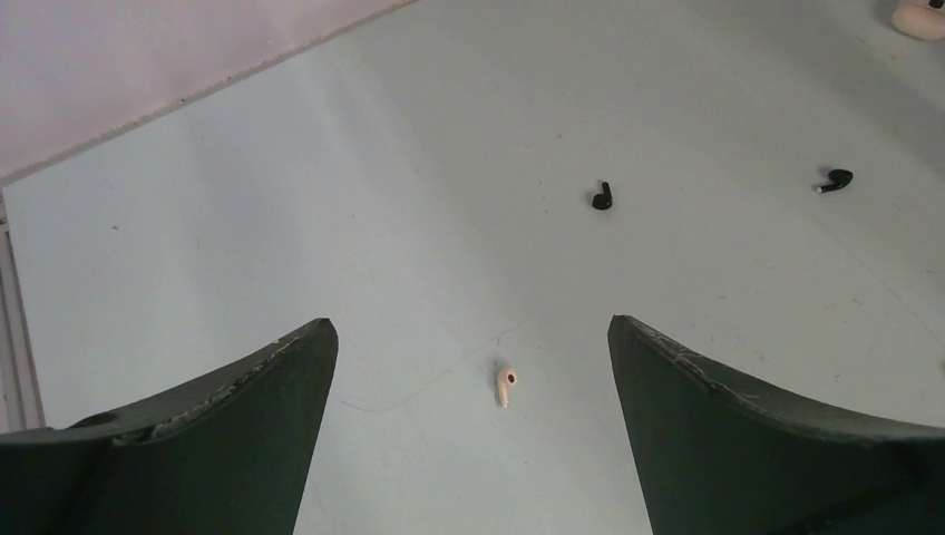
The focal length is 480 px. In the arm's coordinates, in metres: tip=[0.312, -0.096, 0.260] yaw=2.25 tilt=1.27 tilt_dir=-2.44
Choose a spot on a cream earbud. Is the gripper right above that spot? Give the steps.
Cream earbud: at (506, 379)
Spot straight below the gripper: (499, 415)
Error right in the image ≈ 0.007 m
Error up in the image ≈ 0.026 m
Image right, in the arm's axes = (cos(yaw), sin(yaw)) = (cos(2.25), sin(2.25)) = (-0.628, 0.778)
Image up, in the arm's axes = (-sin(yaw), cos(yaw)) = (-0.778, -0.628)
Move = error right · image right + error up · image up = 0.007 · (-0.628, 0.778) + 0.026 · (-0.778, -0.628) = (-0.025, -0.011) m
Target = tip + move = (0.312, -0.096) + (-0.025, -0.011) = (0.287, -0.107) m
Length of the move = √((-0.025)² + (-0.011)²) = 0.027 m
Lined up (within 0.02 m)? 0.027 ≥ 0.02, so no
